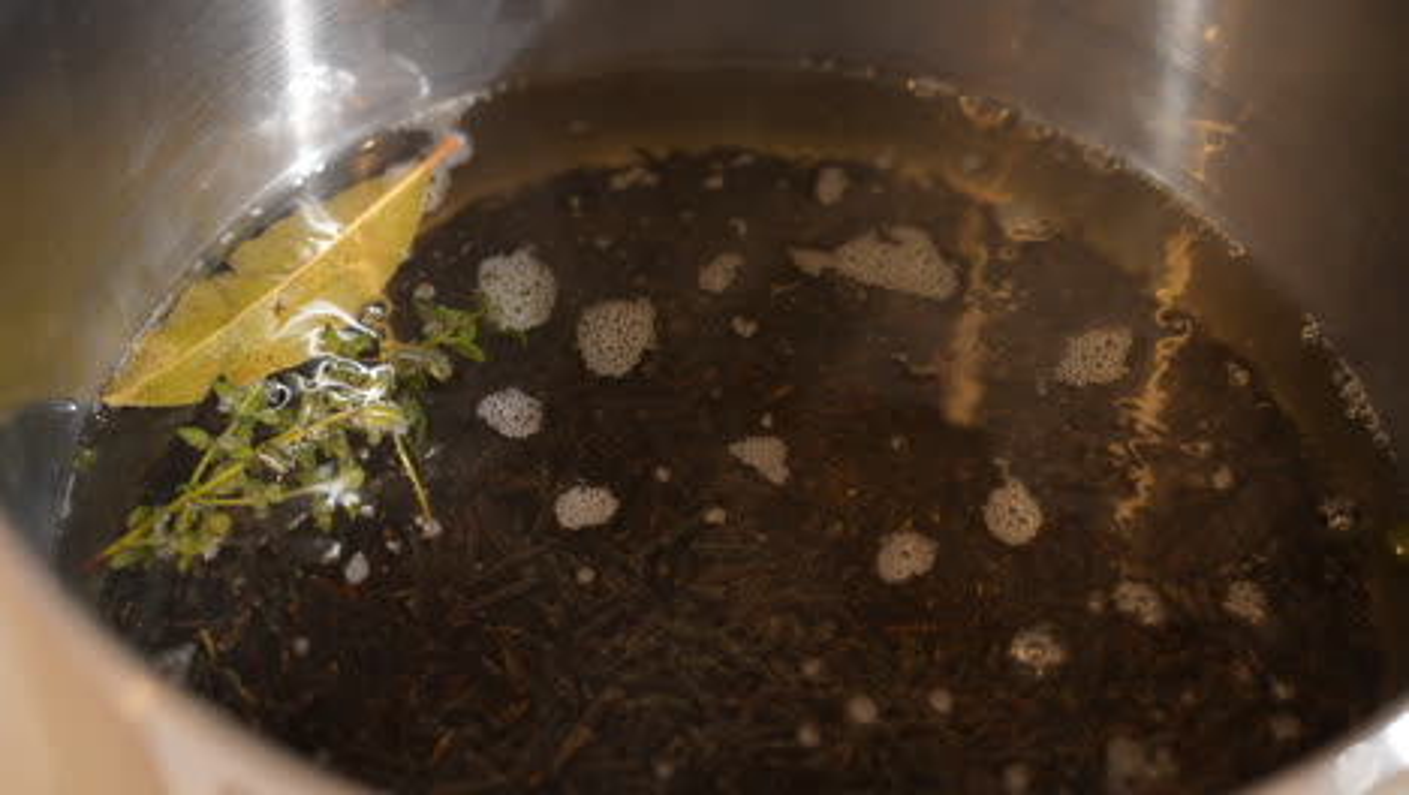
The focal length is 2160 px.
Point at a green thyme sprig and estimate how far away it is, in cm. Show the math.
Location: (305, 438)
Edges: (109, 564), (483, 314)
Size in the image = sqrt((483 - 109)^2 + (564 - 314)^2) = 450 px
Physical size ≈ 6.3 cm
Depth = focal length * physical size / size in the image = 2160 * 6.3 / 450 = 30.2 cm
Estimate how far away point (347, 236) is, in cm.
32.6
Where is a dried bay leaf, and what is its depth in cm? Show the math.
Location: (281, 293)
Edges: (109, 405), (456, 143)
Size in the image = sqrt((456 - 109)^2 + (405 - 143)^2) = 435 px
Physical size ≈ 6.4 cm
Depth = focal length * physical size / size in the image = 2160 * 6.4 / 435 = 31.8 cm
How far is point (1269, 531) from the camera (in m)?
0.30
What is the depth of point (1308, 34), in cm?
31.8
